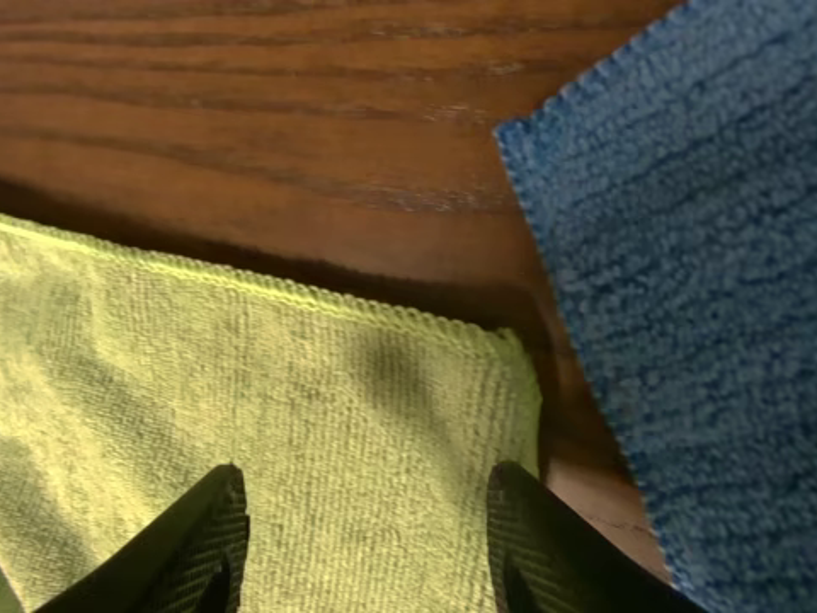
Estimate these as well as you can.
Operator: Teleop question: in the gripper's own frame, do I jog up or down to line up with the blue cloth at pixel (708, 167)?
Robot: up
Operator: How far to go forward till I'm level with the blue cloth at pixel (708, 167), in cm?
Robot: 1.1
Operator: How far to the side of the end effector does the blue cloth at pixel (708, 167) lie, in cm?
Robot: 5.2 to the right
